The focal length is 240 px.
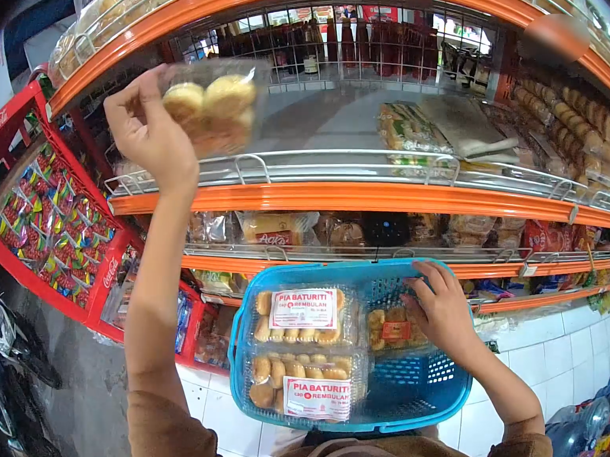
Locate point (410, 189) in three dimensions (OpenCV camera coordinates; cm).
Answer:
(13.4, -5.1, 28.9)

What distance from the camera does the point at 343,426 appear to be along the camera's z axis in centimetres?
24.7

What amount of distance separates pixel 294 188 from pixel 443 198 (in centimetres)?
20.3

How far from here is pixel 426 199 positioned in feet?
0.98

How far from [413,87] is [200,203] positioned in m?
0.57

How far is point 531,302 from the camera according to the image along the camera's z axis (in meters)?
0.55

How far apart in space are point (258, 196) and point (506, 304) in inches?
31.74

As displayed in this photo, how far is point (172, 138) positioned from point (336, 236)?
327 mm

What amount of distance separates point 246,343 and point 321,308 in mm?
137

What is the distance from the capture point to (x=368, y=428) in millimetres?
241

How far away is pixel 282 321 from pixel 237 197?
193mm

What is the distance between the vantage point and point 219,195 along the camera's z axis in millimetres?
322

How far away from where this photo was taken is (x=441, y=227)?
16.94 inches

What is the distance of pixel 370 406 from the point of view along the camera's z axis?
40.4 centimetres

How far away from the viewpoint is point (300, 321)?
342 mm

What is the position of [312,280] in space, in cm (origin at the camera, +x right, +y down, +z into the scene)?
(1.4, 9.4, 43.6)

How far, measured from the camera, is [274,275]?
0.44m

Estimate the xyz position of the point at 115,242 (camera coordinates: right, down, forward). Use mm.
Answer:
(-425, 28, 422)
